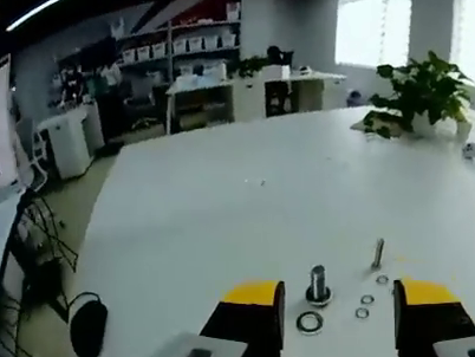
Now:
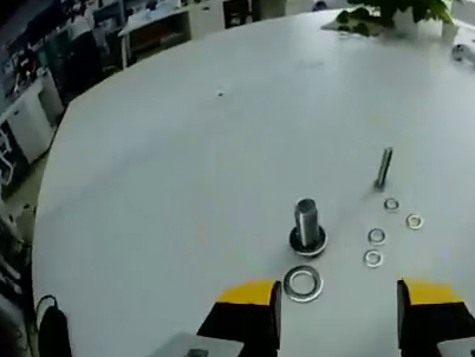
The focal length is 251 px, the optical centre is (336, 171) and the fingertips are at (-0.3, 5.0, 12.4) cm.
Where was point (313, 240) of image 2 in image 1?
[321, 295]
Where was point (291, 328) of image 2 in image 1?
[298, 355]
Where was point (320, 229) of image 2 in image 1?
[327, 289]
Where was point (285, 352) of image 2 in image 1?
out of view
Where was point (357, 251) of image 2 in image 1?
[352, 307]
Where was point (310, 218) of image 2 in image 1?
[319, 278]
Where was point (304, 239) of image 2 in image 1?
[315, 293]
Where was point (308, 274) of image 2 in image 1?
[314, 317]
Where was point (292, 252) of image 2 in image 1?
[305, 302]
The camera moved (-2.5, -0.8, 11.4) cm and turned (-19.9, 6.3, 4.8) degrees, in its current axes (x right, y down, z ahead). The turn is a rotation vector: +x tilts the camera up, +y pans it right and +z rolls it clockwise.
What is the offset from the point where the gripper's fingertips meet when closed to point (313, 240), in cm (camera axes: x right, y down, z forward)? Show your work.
In image 1: (321, 295)
Lens distortion: too large to triangulate
Estimated depth ≈ 21.8 cm
Right of the camera ≈ -2.0 cm
Down from the camera ≈ 6.2 cm
From the fingertips = (right, down, depth) − fingertips = (-2.0, 6.2, 21.8) − (-0.3, 5.0, 12.4) = (-1.7, 1.2, 9.4) cm
Between the fingers? no
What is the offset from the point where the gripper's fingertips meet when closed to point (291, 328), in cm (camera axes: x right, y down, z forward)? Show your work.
In image 1: (298, 355)
Lens distortion: too large to triangulate
Estimated depth ≈ 18.1 cm
Right of the camera ≈ -3.9 cm
Down from the camera ≈ 13.4 cm
From the fingertips = (right, down, depth) − fingertips = (-3.9, 13.4, 18.1) − (-0.3, 5.0, 12.4) = (-3.6, 8.4, 5.7) cm
Between the fingers? no
